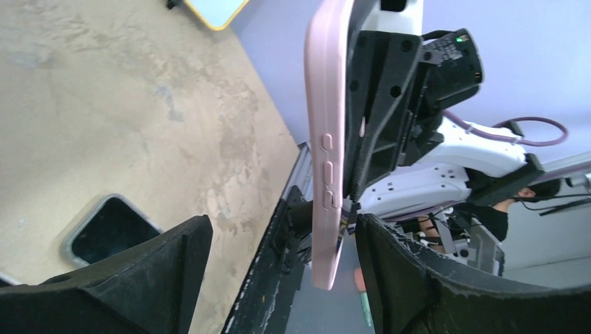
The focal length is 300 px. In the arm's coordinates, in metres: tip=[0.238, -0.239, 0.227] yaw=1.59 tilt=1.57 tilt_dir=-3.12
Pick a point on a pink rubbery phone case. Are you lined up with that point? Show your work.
Pink rubbery phone case: at (325, 57)
Where the gripper would land if lowered vertically: (50, 301)
Gap right in the image: about -0.062 m (measured parallel to the ground, though from here the point appears right of the landing spot)
Gap up in the image: about 0.005 m
Image right, in the arm's axes = (cos(yaw), sin(yaw)) = (cos(1.59), sin(1.59)) = (-0.019, 1.000)
Image up, in the arm's axes = (-sin(yaw), cos(yaw)) = (-1.000, -0.019)
Move = gap right * image right + gap up * image up = -0.062 * (-0.019, 1.000) + 0.005 * (-1.000, -0.019) = (-0.004, -0.062) m
Goal = tip + move = (0.238, -0.239) + (-0.004, -0.062) = (0.234, -0.301) m
Length of the move = sqrt((-0.004)^2 + (-0.062)^2) = 0.062 m
Lined up (within 0.02 m)? 0.062 >= 0.02, so no
